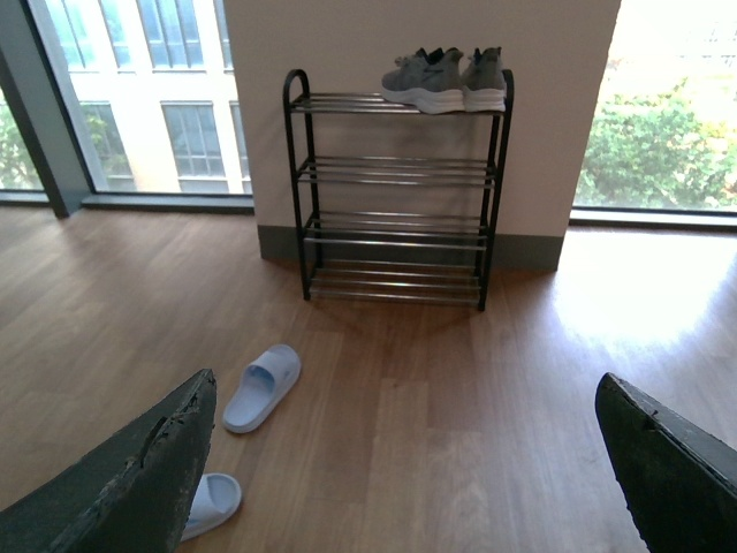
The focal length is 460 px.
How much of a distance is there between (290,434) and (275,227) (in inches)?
26.74

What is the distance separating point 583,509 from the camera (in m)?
0.72

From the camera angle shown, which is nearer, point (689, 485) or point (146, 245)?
point (689, 485)

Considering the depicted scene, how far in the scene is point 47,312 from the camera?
1152mm

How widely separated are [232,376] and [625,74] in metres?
1.42

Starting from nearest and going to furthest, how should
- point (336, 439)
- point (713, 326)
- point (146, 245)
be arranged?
point (336, 439) < point (713, 326) < point (146, 245)

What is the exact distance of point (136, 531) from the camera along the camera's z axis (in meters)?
0.07

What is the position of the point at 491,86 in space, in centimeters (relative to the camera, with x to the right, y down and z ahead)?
(23.3, -37.2, 86.9)

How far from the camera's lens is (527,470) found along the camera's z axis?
2.559 ft

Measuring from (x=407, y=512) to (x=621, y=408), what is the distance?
71.6cm

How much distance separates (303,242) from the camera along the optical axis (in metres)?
1.23

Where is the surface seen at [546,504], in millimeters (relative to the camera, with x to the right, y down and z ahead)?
(284, 356, 729)

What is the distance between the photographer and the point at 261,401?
866 millimetres

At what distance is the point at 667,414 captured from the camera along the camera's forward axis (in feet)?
0.27

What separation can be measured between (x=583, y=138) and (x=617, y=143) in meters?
0.45

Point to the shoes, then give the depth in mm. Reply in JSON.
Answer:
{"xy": [442, 74], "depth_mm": 868}

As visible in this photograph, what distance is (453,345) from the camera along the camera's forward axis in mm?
1043

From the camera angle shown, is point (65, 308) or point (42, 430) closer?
point (42, 430)
